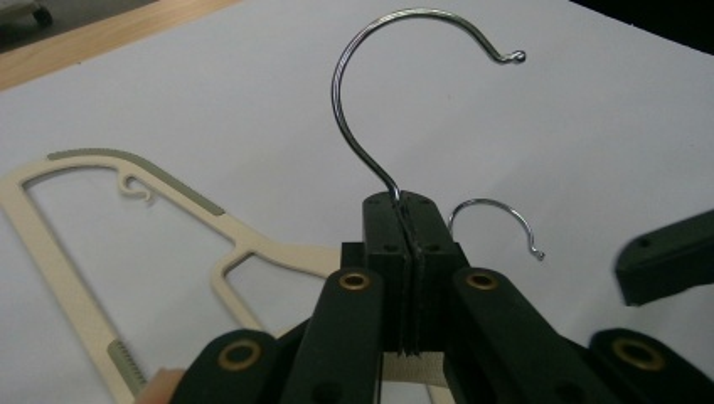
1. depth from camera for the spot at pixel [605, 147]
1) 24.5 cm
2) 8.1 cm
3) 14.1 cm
1
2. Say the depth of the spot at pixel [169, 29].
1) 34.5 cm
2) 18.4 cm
1
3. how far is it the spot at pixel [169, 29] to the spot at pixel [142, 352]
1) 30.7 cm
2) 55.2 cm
1
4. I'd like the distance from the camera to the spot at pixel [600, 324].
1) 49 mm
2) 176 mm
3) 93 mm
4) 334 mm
2
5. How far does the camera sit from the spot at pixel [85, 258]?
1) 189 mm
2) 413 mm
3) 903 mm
1
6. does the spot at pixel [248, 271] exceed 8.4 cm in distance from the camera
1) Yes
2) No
1
